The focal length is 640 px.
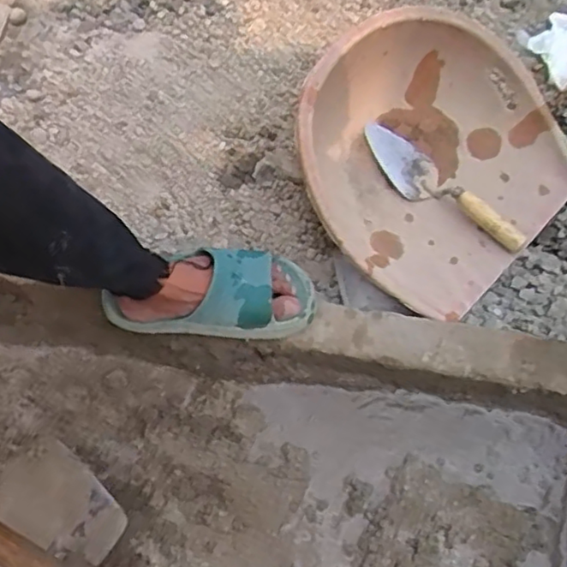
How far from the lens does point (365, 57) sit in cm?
102.8

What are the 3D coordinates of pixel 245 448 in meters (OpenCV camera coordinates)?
(-0.057, 0.244, 0.938)

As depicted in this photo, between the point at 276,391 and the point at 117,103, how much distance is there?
0.581 meters

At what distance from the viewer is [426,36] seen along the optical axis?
39.95 inches

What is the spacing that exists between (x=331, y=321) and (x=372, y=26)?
0.454m

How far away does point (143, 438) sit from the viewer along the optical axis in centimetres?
94.6

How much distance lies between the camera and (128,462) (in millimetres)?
940

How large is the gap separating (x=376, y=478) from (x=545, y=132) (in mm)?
623

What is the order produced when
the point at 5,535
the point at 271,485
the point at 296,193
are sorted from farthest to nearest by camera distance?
the point at 296,193 → the point at 271,485 → the point at 5,535

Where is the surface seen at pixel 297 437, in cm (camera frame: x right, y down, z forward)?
(2.1, 22.9, 94.4)

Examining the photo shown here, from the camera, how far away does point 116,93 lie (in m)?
1.143

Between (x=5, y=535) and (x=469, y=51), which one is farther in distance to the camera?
(x=469, y=51)

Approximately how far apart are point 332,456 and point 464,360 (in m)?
0.236

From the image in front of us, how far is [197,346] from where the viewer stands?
91.4cm

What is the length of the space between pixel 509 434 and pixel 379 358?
0.231m

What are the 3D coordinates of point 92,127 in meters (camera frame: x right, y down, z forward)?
(-0.334, -0.272, 1.113)

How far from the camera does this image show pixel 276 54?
1175 mm

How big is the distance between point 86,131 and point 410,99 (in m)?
0.560

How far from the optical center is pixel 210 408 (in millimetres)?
963

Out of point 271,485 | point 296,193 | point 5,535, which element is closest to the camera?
point 5,535

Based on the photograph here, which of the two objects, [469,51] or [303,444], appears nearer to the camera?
[303,444]

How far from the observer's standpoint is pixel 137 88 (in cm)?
114.7

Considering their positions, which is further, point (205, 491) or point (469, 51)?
point (469, 51)
